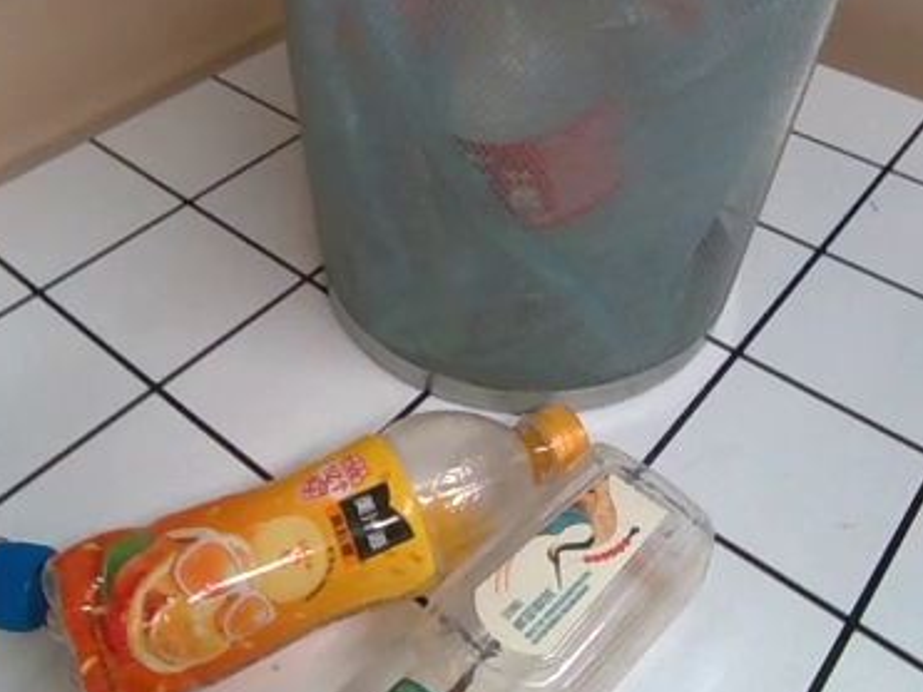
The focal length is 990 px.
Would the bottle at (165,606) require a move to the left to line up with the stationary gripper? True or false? false
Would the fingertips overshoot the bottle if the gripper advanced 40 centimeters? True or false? true
